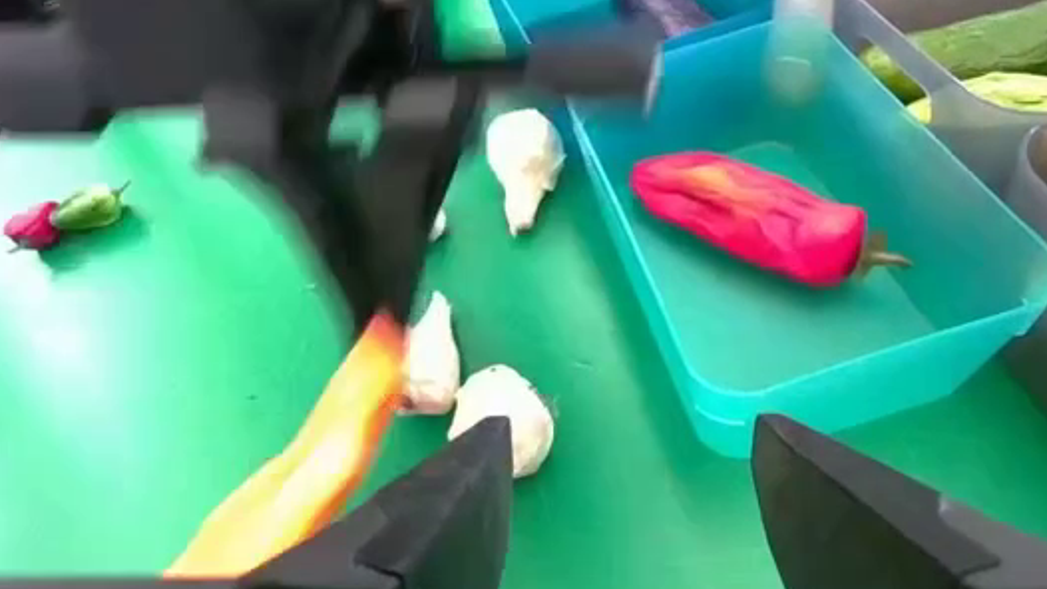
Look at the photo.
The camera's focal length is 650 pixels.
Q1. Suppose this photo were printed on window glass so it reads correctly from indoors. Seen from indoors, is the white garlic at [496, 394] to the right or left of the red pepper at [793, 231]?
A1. Left

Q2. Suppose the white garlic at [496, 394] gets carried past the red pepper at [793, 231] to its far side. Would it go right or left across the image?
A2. Right

